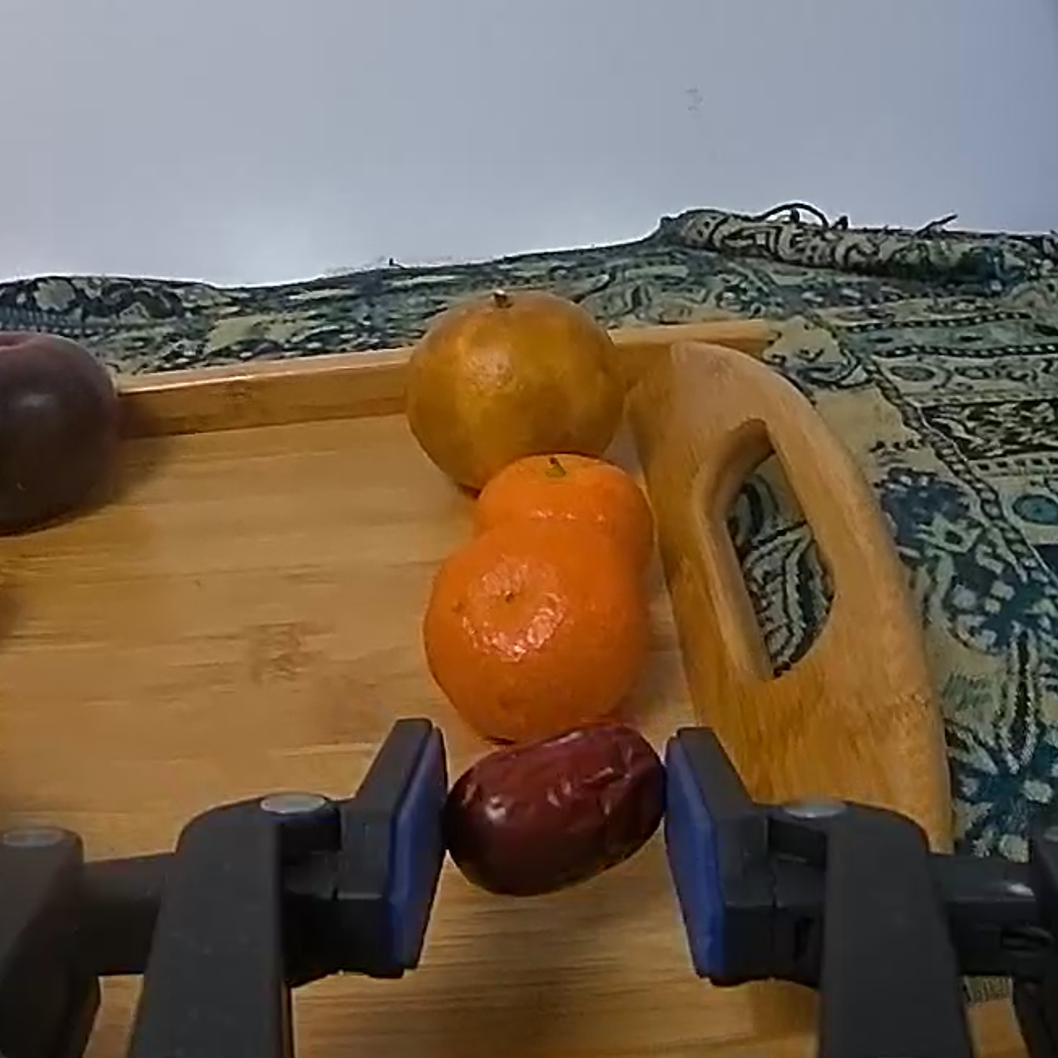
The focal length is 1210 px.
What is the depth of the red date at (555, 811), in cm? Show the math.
Actual size ≈ 1.7 cm
Opposite edges: (540, 742), (572, 885)
Size in pixels = √((572 - 540)² + (885 - 742)²) = 147 px
Depth = focal length · actual size / size in pixels = 1210 · 1.7 / 147 = 14.0 cm
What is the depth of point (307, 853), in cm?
10.0
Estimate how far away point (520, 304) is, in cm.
29.0
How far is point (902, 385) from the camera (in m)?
0.375
